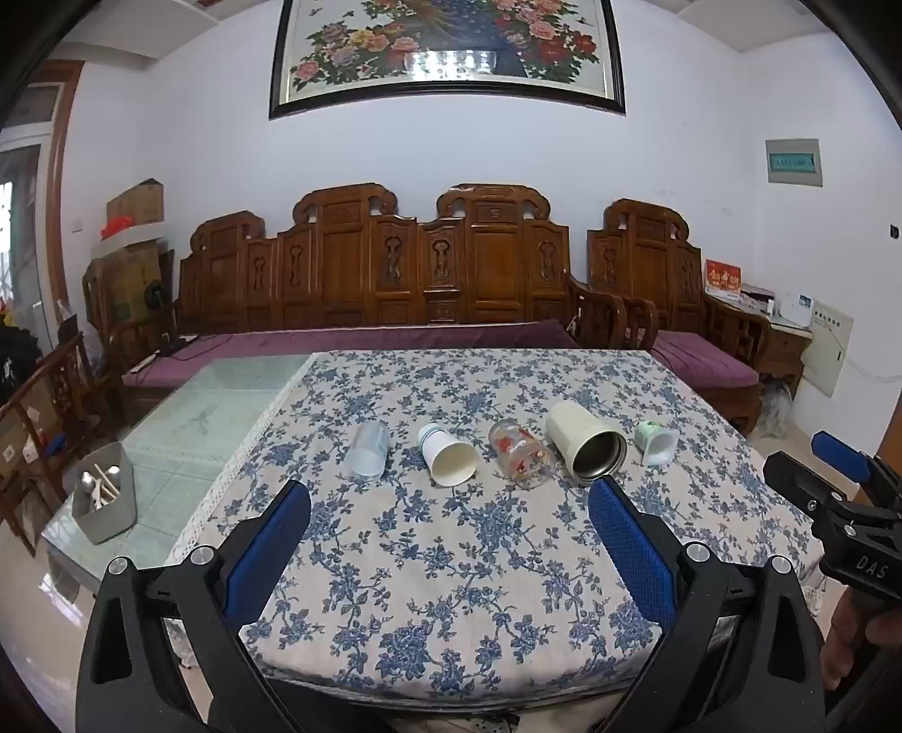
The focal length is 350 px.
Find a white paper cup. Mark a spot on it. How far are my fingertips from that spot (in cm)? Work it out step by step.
Where the fingertips would meet: at (450, 473), depth ≈ 13.1 cm
White paper cup: at (452, 459), depth ≈ 46.8 cm
Ahead = object depth − fingertip depth = 46.8 − 13.1 = 33.7 cm
Right of the fingertips ≈ 0.2 cm
Down from the fingertips ≈ 6.9 cm
Straight-line distance = √(ahead² + right² + down²) = √(33.7² + 0.2² + 6.9²) = 34.4 cm
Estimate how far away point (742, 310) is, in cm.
118.1
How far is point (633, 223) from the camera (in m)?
1.418
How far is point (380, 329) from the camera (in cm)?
150.4
